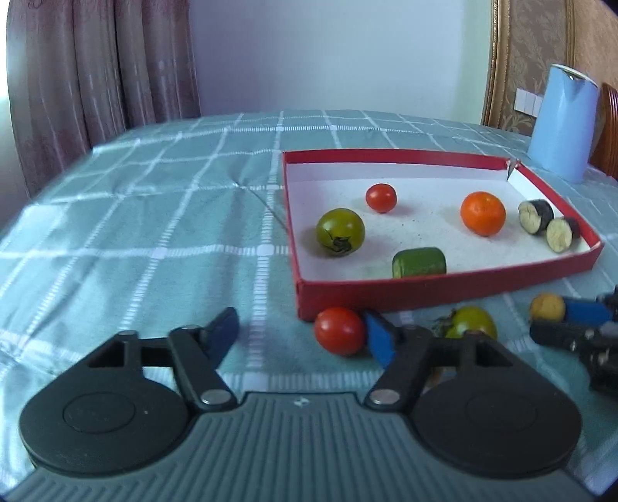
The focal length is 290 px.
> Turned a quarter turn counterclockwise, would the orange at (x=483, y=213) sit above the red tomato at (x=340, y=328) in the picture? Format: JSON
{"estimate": "yes"}
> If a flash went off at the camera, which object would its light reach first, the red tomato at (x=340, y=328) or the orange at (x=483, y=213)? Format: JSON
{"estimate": "the red tomato"}
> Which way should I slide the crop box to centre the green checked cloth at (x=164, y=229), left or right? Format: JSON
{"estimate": "left"}
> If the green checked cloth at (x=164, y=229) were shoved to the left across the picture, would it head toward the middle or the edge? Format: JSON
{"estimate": "the edge"}
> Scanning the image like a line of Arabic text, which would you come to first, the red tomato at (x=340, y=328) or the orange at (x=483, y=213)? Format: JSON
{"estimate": "the orange"}
